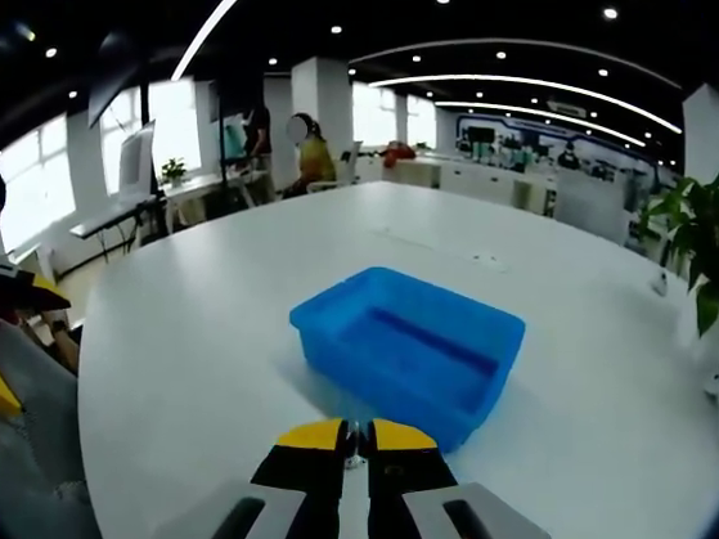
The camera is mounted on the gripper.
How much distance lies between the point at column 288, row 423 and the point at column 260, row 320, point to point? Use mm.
Roughly 142 mm in a straight line.

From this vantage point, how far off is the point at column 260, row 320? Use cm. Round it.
Its depth is about 29 cm.

